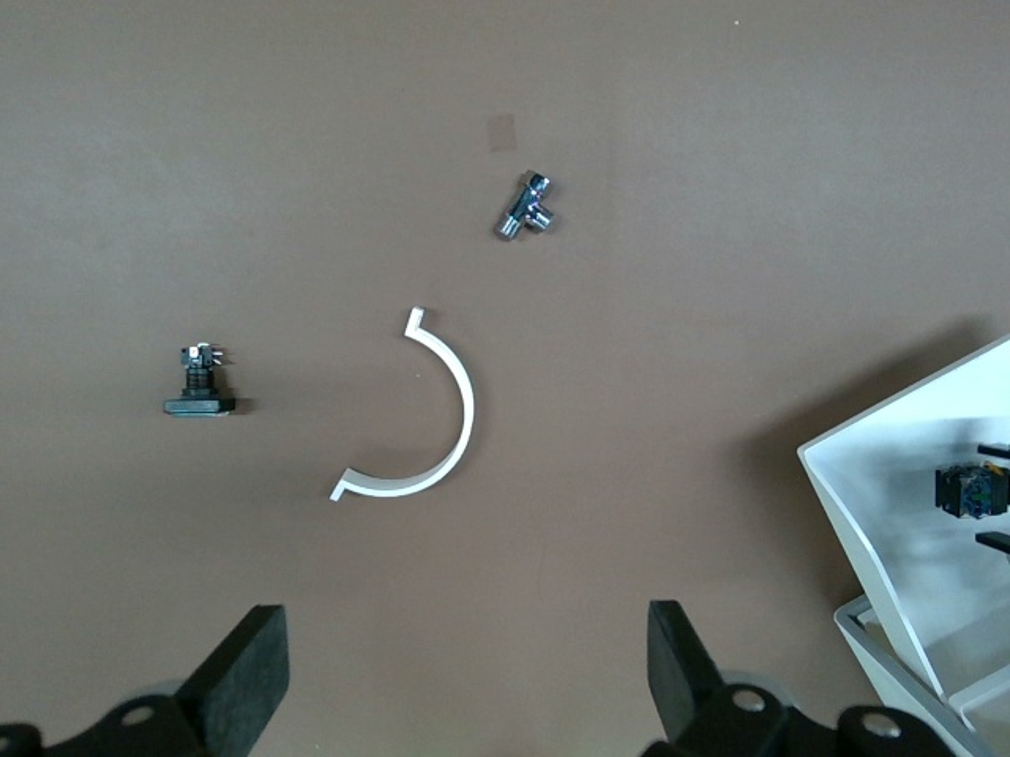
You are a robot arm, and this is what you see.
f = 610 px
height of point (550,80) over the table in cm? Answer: around 0.0cm
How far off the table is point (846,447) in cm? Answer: around 5.6cm
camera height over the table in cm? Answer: around 55.3cm
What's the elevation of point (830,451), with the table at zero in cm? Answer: around 5.9cm
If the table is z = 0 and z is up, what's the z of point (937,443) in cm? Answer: around 4.4cm
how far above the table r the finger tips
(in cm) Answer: around 40.3cm
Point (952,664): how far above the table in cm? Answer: around 10.6cm
